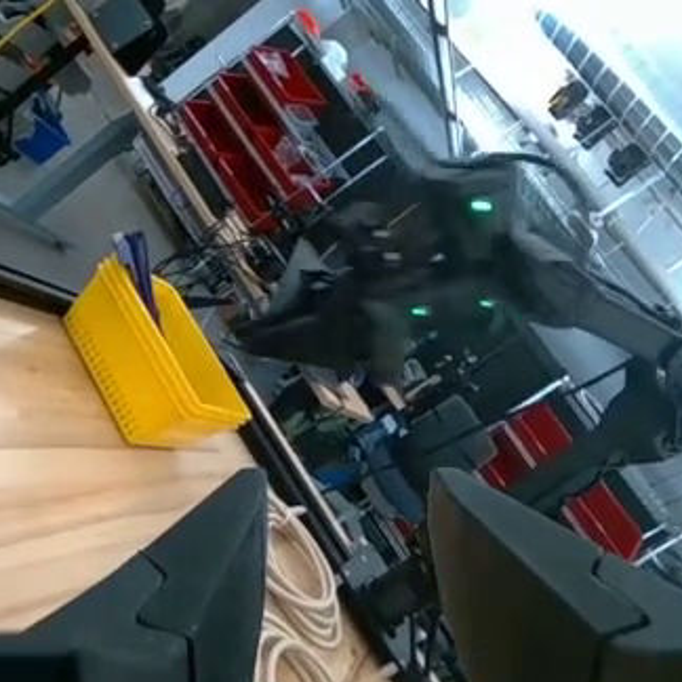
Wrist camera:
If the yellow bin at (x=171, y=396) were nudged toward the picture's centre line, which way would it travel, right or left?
right
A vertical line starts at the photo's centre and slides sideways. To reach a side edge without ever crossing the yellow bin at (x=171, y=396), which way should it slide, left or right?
right
